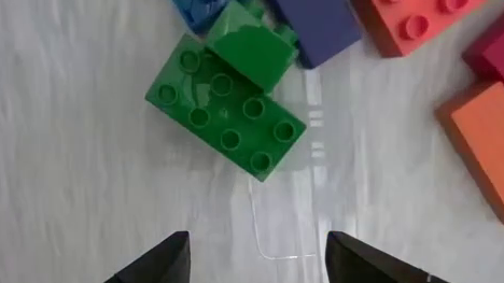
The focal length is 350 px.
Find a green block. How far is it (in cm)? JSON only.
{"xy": [205, 95], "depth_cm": 14.6}
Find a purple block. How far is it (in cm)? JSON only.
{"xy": [320, 18], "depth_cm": 14.1}
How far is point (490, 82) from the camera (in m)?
0.151
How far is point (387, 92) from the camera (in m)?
0.164
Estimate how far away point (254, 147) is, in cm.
15.3
